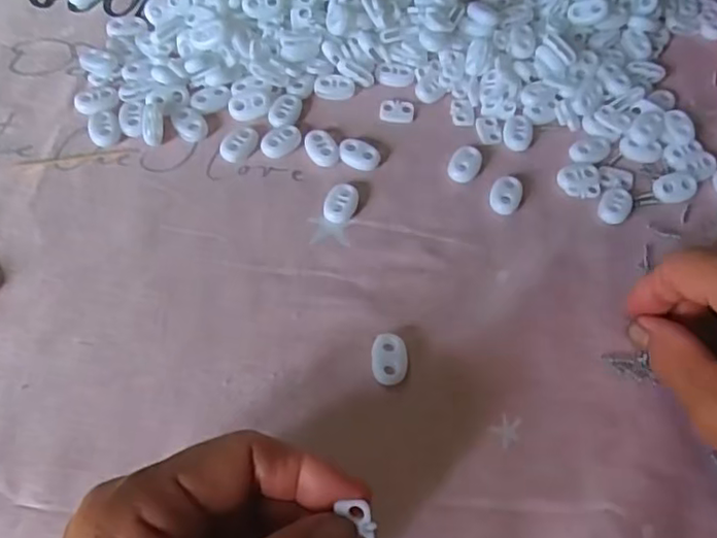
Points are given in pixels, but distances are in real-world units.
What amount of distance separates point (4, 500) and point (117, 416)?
49 millimetres

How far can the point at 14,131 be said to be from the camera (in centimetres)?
33.6

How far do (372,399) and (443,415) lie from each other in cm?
3.1

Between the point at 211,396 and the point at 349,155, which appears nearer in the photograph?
the point at 211,396

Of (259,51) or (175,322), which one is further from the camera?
(259,51)

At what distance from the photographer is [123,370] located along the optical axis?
275 mm

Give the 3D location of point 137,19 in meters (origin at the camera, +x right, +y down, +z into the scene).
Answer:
(-0.127, -0.144, 0.376)

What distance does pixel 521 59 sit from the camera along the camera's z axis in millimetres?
364

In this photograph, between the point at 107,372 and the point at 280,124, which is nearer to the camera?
the point at 107,372

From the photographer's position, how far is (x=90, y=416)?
264 mm

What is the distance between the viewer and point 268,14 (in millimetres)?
359

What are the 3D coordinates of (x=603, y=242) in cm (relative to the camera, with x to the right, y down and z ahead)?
(12.0, -1.3, 32.1)

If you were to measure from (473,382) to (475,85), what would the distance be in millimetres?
171

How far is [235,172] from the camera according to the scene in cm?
33.2

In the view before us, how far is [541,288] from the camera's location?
307mm

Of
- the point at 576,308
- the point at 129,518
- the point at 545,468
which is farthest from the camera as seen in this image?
the point at 576,308

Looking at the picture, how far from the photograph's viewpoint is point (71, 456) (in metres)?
0.26

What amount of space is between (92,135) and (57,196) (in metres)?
0.04

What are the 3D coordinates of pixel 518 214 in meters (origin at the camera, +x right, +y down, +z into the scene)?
(0.081, -0.027, 0.329)

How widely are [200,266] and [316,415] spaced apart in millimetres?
89

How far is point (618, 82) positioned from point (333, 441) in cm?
25.1

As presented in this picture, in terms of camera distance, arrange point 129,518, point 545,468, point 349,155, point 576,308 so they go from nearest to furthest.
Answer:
point 129,518
point 545,468
point 576,308
point 349,155

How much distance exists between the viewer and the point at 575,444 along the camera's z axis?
0.886 feet
